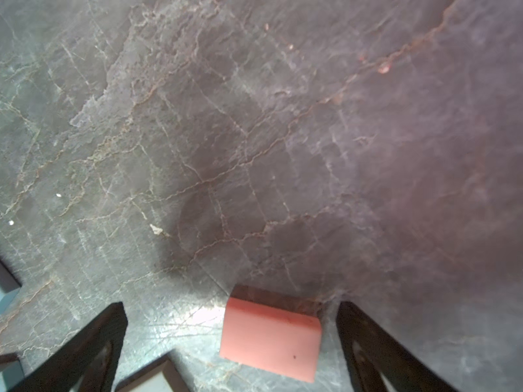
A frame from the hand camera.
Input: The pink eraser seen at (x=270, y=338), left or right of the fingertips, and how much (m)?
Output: 0.018 m to the right
